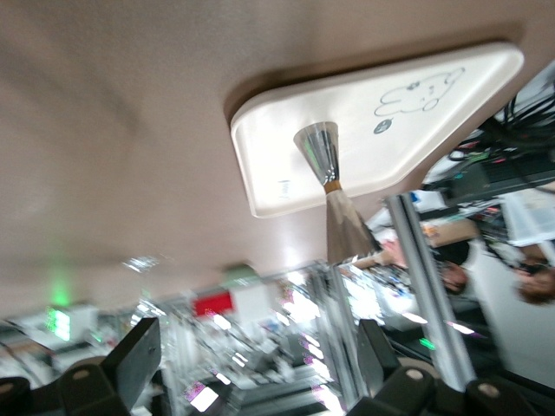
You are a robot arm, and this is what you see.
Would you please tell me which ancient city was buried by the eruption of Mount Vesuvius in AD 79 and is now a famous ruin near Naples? Pompeii was buried by the eruption of Mount Vesuvius in AD 79.
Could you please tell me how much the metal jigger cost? I can't tell from the photo.
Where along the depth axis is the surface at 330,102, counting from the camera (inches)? 10.0 inches
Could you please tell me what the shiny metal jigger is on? The jigger is on a white tray with a cartoon drawing.
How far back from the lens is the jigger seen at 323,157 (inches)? 11.4 inches
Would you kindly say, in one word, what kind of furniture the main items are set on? Table
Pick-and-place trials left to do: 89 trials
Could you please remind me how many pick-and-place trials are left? 89 trials
